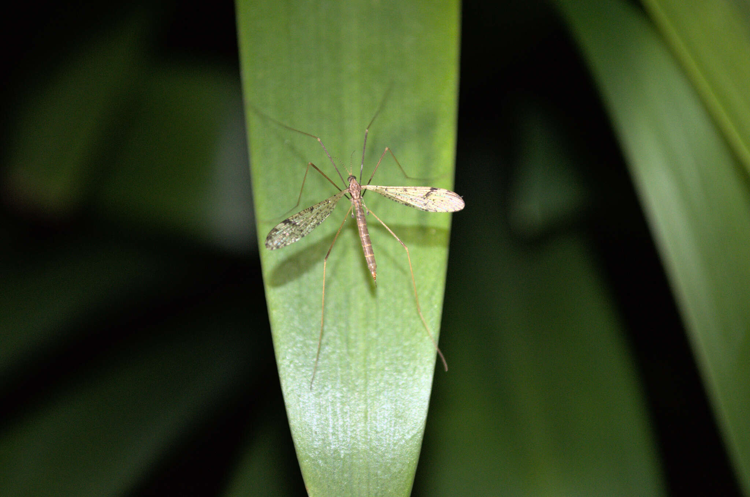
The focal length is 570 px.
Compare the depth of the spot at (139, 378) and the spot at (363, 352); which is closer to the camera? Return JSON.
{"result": "spot at (363, 352)"}
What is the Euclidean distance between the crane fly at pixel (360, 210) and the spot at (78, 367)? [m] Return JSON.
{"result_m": 0.048}
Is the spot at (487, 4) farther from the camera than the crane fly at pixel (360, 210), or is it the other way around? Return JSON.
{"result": "spot at (487, 4)"}
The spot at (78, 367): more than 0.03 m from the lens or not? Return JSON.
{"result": true}
